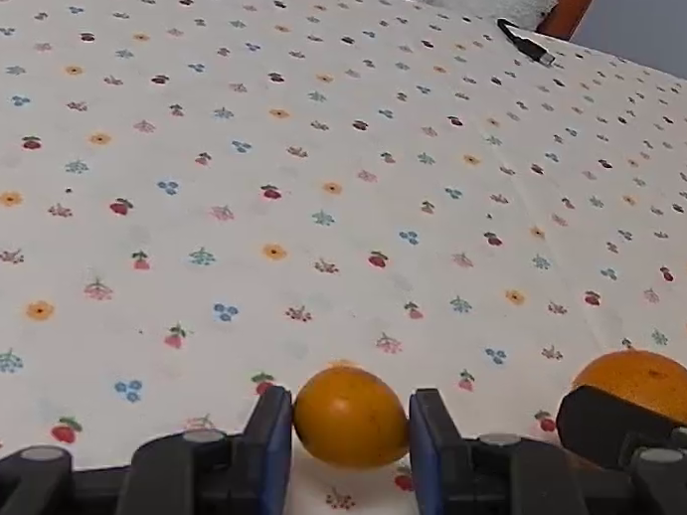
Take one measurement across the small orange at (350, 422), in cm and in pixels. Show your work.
Physical size ≈ 2.3 cm
Opposite edges: (350, 363), (350, 469)
Size in pixels = 469 − 363 = 106 px
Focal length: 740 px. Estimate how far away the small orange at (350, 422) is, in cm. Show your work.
Depth = focal length × physical size / size in pixels = 740 × 2.3 / 106 = 16.1 cm
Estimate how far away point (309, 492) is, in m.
0.178
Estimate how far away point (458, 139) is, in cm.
34.3
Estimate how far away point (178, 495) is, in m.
0.086
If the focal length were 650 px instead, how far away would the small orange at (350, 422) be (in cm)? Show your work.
Depth = focal length × physical size / size in pixels = 650 × 2.3 / 106 = 14.1 cm
